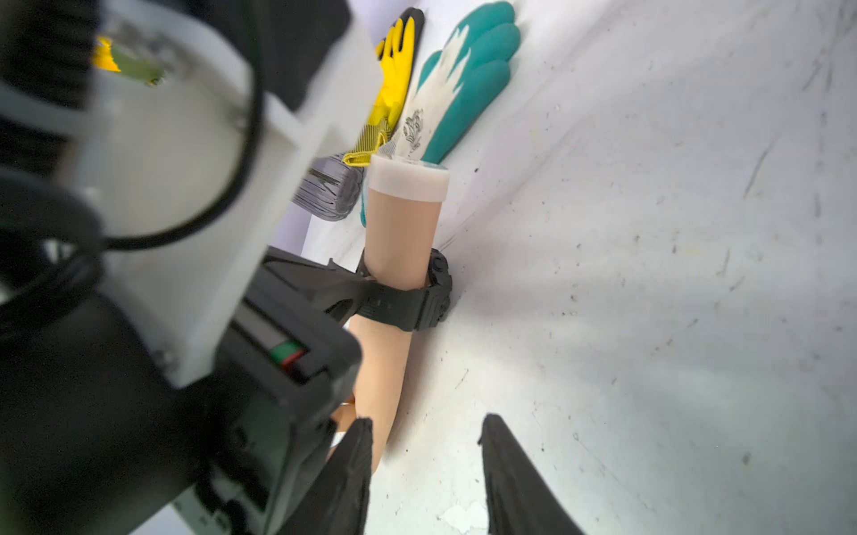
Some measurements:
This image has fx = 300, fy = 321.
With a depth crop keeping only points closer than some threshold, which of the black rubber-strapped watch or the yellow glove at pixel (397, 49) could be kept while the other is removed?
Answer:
The black rubber-strapped watch.
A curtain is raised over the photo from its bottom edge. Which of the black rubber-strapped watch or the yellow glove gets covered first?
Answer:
The black rubber-strapped watch.
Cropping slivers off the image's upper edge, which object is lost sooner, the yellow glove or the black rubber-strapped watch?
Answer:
The yellow glove.
